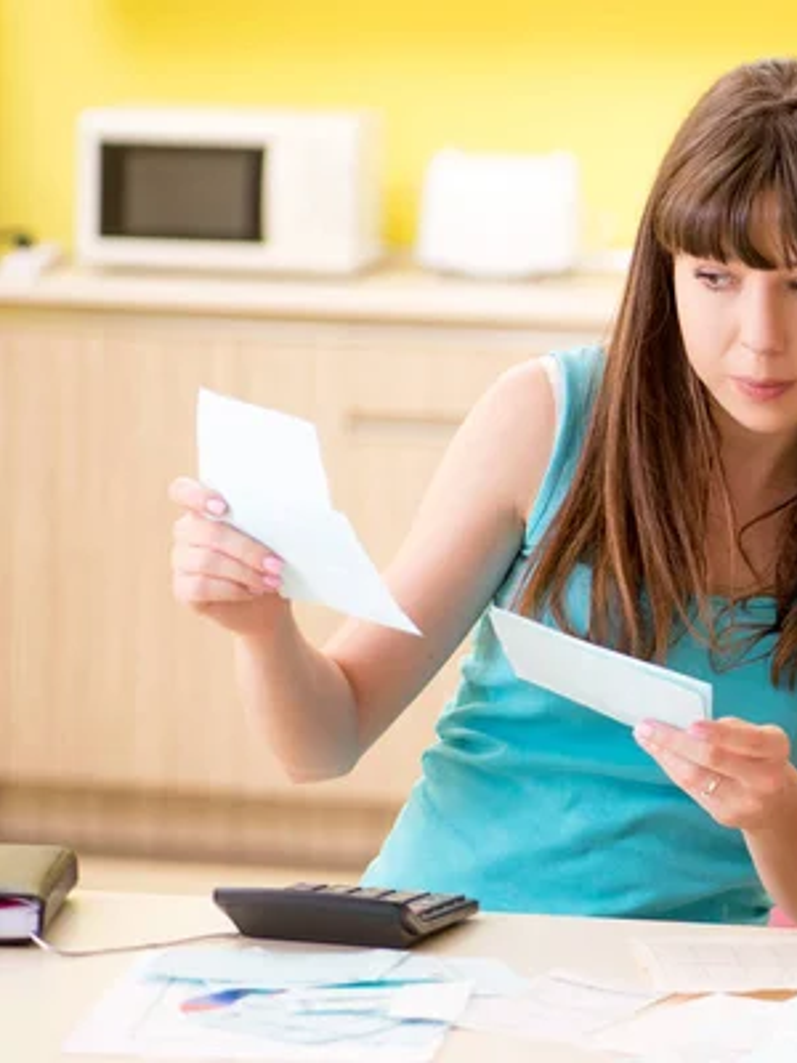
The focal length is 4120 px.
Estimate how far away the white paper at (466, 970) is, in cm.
335.3
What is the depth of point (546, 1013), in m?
3.305
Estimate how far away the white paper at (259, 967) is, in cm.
334.7
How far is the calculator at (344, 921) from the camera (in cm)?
339.2
